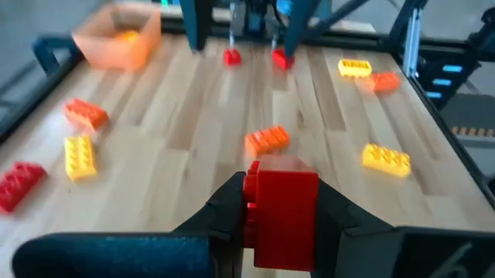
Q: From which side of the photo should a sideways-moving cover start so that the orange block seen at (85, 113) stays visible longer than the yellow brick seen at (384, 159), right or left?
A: right
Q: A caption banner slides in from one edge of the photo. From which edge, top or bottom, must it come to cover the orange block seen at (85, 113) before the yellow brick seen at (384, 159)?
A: top
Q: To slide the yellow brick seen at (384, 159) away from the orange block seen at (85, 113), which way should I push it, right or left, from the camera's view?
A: right
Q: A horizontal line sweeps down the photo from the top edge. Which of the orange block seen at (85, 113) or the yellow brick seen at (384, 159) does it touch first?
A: the orange block
